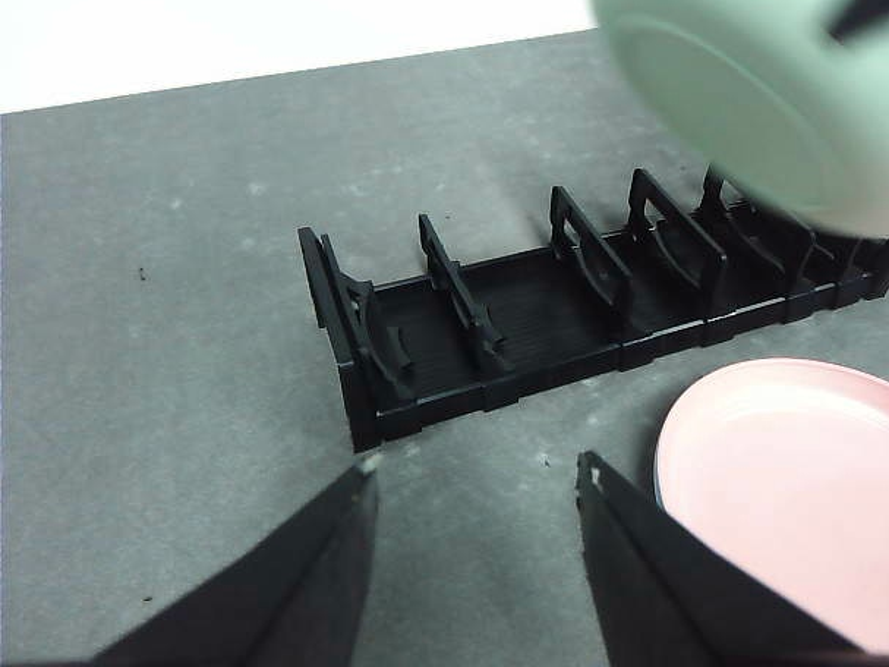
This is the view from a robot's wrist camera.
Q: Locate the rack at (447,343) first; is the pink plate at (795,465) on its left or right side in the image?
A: right
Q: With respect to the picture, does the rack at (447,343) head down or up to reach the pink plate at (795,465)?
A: down
